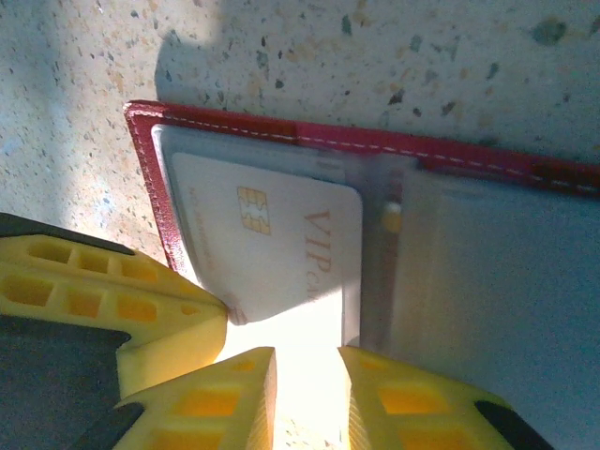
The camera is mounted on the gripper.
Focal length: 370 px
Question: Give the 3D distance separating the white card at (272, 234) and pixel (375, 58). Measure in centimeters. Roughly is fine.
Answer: Around 4 cm, point to point.

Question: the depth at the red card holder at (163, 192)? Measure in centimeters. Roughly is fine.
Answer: Somewhere near 11 cm.

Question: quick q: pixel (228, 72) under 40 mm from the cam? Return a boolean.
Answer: false

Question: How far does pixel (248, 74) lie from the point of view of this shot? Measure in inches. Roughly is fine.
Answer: 3 in from the camera.

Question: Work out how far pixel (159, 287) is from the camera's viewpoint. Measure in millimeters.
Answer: Approximately 105 mm.

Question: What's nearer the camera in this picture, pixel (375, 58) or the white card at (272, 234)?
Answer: It's pixel (375, 58).

